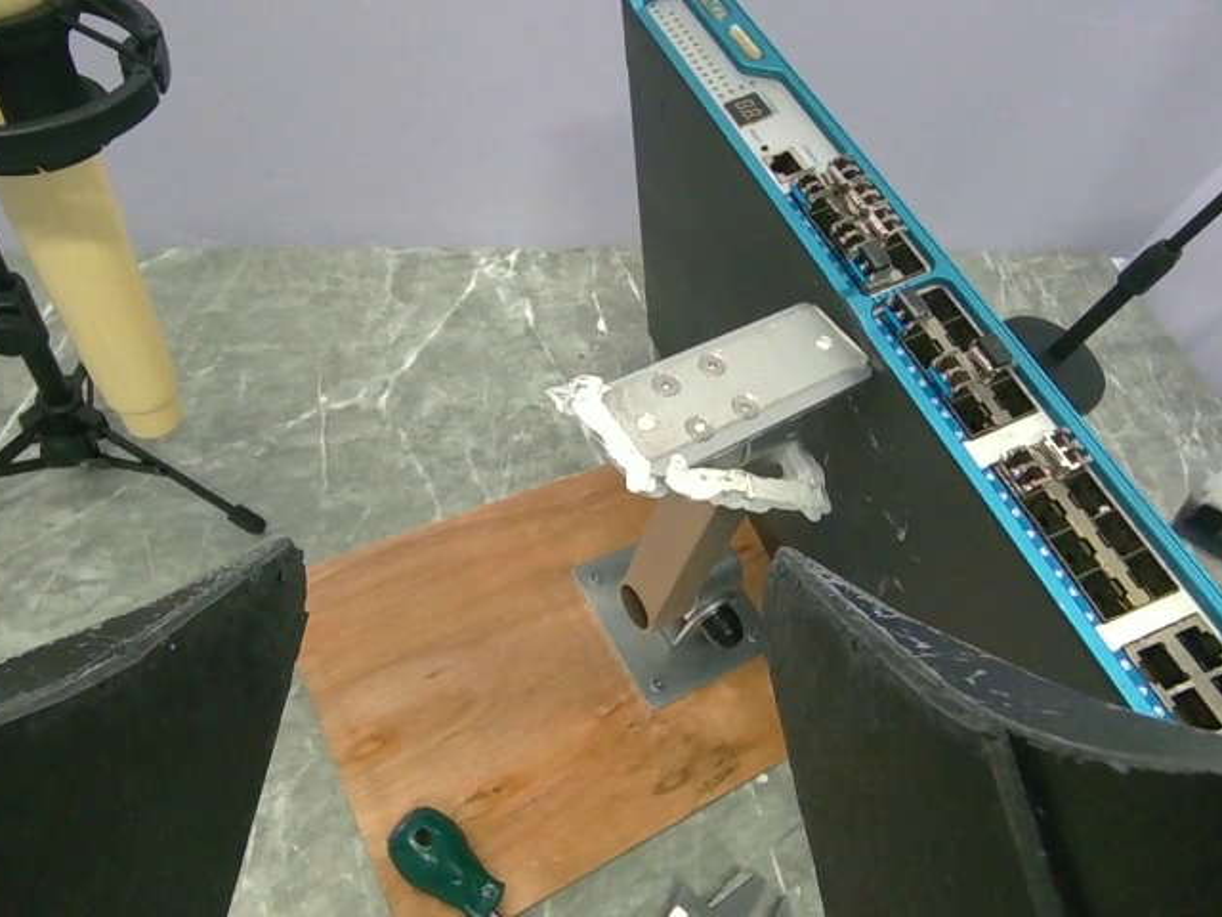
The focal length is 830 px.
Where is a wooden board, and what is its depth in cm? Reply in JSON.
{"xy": [487, 721], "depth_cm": 46.0}
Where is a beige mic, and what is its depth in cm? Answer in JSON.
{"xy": [60, 205], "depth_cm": 26.6}
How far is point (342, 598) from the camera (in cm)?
48.2
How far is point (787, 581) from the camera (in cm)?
13.4
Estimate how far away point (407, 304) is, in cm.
63.6
